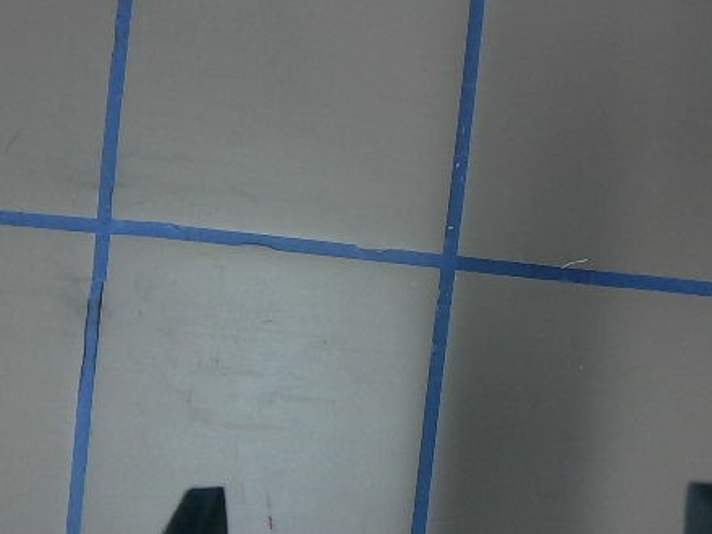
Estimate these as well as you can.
distance camera to the point at (557, 250):
50.7 cm
estimated 3D distance, the point at (183, 292) to the point at (173, 264):
2.0 cm
camera range to the point at (374, 54):
50.8 cm
the point at (374, 54) to the point at (557, 250) dist:
18.4 cm
